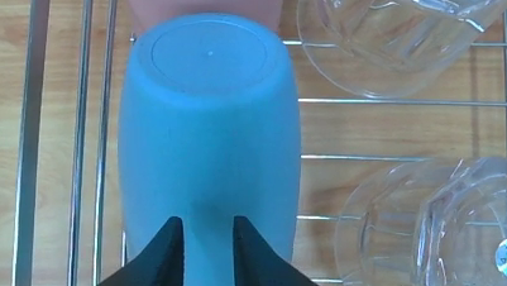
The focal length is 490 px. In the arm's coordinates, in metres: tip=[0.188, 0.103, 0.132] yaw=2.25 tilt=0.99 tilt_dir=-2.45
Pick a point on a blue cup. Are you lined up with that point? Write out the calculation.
Blue cup: pixel (210, 148)
Where the gripper would land, going straight down: (209, 231)
Error right in the picture ≈ 0.001 m
Error up in the picture ≈ 0.025 m
Picture right, in the arm's axes = (cos(yaw), sin(yaw)) = (cos(2.25), sin(2.25)) = (-0.628, 0.778)
Picture up, in the arm's axes = (-sin(yaw), cos(yaw)) = (-0.778, -0.628)
Move = error right × picture right + error up × picture up = 0.001 × (-0.628, 0.778) + 0.025 × (-0.778, -0.628) = (-0.020, -0.015) m
Target = tip + move = (0.188, 0.103) + (-0.020, -0.015) = (0.168, 0.088) m
Distance to move = √((-0.020)² + (-0.015)²) = 0.025 m
Lined up (within 0.02 m)? 0.025 ≥ 0.02, so no
